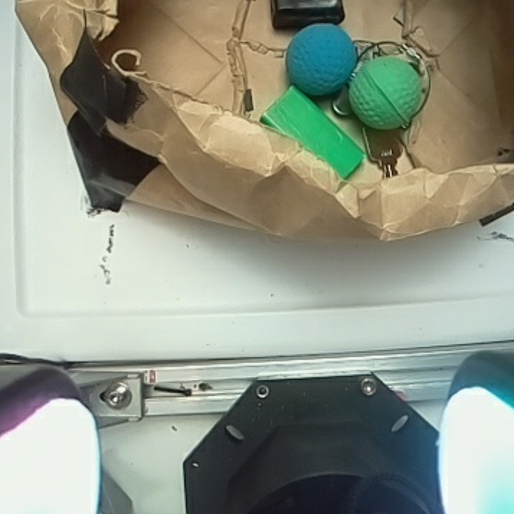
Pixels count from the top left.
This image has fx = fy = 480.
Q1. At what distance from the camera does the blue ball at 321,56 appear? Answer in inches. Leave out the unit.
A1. 10.8

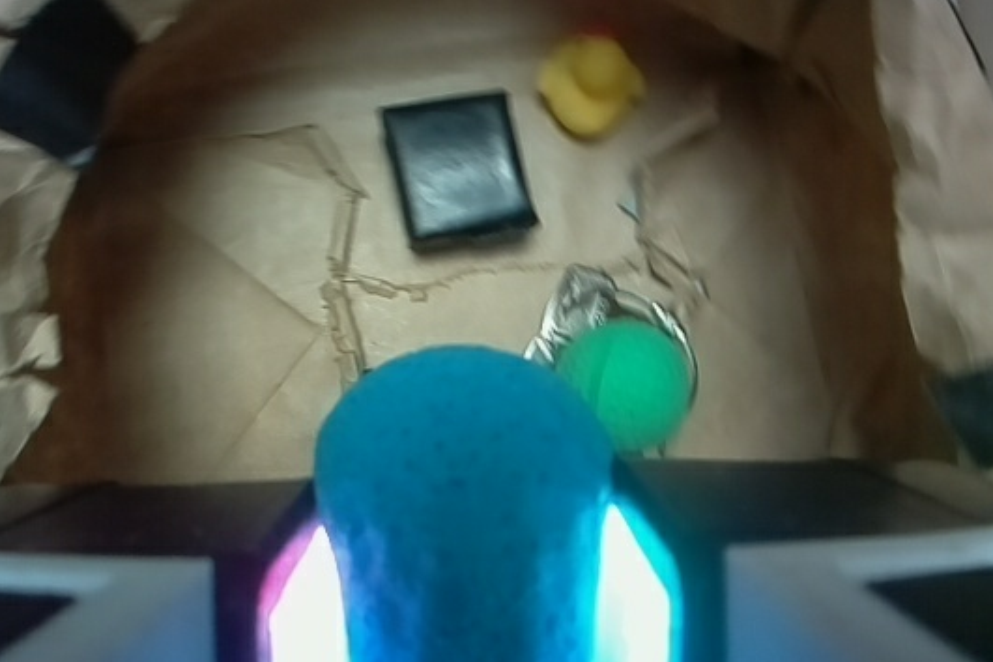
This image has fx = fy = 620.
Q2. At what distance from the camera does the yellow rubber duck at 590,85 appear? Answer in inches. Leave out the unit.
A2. 8.7

